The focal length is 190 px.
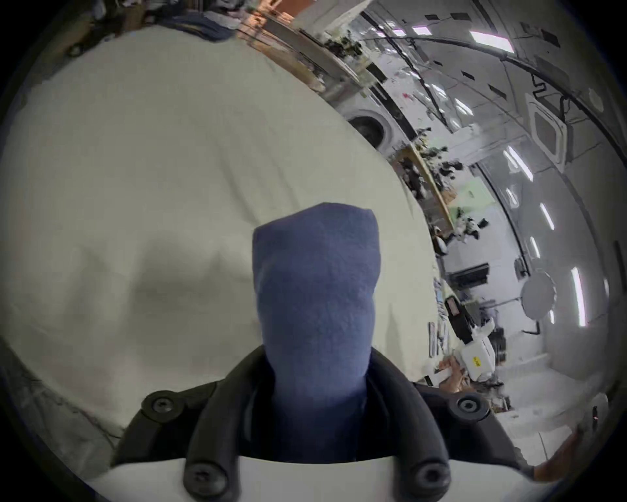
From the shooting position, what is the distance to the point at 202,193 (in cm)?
20.7

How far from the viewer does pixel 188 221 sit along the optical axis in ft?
0.616

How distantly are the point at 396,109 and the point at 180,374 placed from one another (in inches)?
63.05

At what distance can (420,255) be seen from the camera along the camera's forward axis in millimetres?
830

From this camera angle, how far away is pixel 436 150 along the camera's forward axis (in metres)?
4.102

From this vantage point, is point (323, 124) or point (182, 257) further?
point (323, 124)

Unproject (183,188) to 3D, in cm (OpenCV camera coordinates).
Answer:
(-16.4, -8.0, 18.9)

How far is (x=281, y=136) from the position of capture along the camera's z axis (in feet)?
1.174

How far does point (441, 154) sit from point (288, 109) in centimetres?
571.8

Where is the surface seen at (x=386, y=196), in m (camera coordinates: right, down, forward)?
(0.307, -0.231, 0.722)

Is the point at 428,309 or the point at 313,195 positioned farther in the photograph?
the point at 428,309

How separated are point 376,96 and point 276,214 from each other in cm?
127.9

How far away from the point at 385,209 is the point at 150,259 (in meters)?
0.698

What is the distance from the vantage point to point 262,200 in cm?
27.5

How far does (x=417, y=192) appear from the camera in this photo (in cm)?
395.2

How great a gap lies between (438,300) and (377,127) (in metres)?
1.288

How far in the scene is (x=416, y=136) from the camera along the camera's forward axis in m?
1.160

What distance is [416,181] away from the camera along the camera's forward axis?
149.28 inches

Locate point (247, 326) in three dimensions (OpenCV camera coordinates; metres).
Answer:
(-0.080, 0.091, 0.205)

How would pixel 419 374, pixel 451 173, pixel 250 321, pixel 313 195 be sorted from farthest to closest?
pixel 451 173
pixel 419 374
pixel 313 195
pixel 250 321

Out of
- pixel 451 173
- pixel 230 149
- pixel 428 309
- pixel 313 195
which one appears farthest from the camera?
pixel 451 173

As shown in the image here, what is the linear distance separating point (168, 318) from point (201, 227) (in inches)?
4.41

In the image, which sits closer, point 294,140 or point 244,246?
point 244,246
